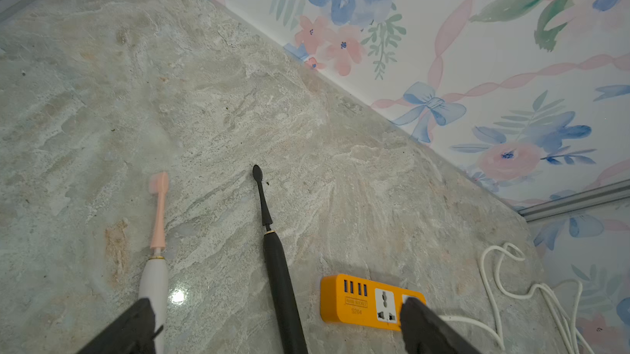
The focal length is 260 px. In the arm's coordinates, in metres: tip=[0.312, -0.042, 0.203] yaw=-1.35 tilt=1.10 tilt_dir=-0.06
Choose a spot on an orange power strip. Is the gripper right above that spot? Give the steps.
Orange power strip: at (354, 300)
Where the gripper would land: (178, 322)
Gap right in the picture ~ 0.191 m
Gap up in the picture ~ 0.023 m
Picture right, in the arm's axes = (cos(yaw), sin(yaw)) = (cos(-1.35), sin(-1.35)) = (0.219, -0.976)
Picture up, in the arm's axes = (-sin(yaw), cos(yaw)) = (0.976, 0.219)
Move = gap right * picture right + gap up * picture up = 0.191 * (0.219, -0.976) + 0.023 * (0.976, 0.219) = (0.064, -0.181) m
Target = tip + move = (0.312, -0.042) + (0.064, -0.181) = (0.376, -0.223) m
Length of the move = sqrt(0.064**2 + (-0.181)**2) = 0.192 m
Lined up (within 0.02 m)? 0.192 >= 0.02, so no
